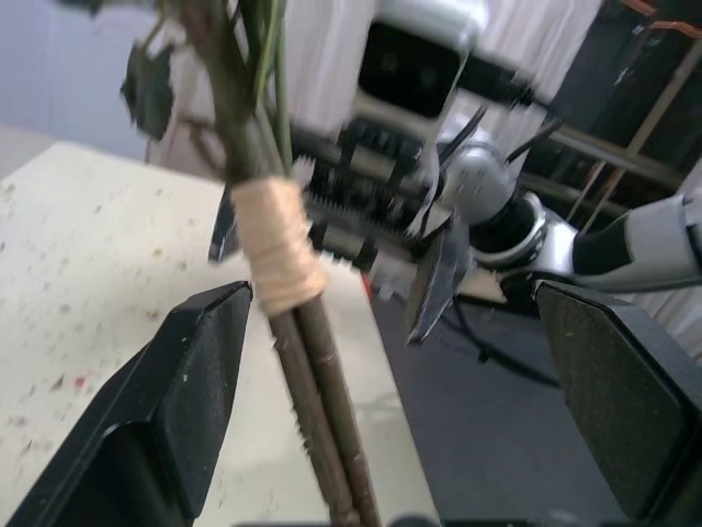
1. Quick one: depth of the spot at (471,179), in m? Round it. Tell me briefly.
From the lens, the spot at (471,179) is about 0.29 metres away.
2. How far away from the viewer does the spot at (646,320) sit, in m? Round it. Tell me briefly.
Looking through the camera, the spot at (646,320) is about 0.08 metres away.
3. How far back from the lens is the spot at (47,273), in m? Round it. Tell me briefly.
The depth of the spot at (47,273) is 0.35 metres.
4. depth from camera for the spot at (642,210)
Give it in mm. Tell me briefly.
Looking through the camera, the spot at (642,210) is about 325 millimetres away.
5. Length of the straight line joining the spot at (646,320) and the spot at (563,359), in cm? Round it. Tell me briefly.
Measured in 3D, the distance from the spot at (646,320) to the spot at (563,359) is 2 centimetres.
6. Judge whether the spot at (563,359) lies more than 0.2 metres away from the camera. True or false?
false
